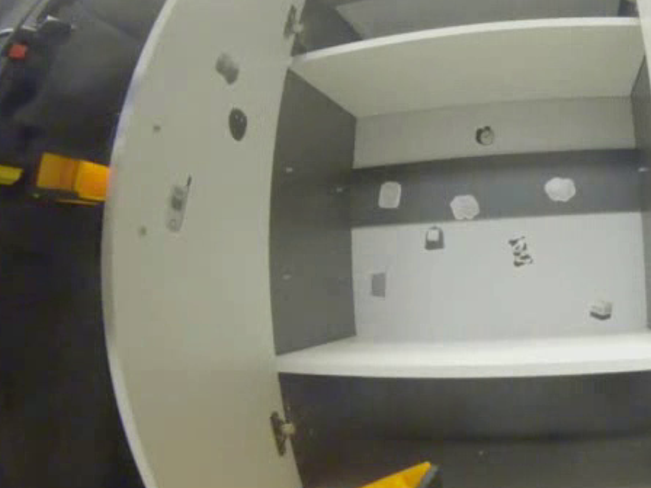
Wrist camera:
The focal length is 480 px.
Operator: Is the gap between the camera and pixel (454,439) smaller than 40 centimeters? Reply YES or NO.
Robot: NO
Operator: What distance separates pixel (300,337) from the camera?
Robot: Approx. 63.2 centimeters
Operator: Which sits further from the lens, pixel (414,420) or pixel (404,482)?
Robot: Pixel (414,420)
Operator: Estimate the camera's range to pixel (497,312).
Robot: Approx. 67.2 centimeters
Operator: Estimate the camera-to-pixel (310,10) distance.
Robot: Approx. 64.9 centimeters
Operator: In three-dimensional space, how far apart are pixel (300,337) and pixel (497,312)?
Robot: Approx. 30.5 centimeters
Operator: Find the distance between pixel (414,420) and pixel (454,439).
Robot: Approx. 7.4 centimeters
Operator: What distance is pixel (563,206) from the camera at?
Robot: Approx. 64.1 centimeters
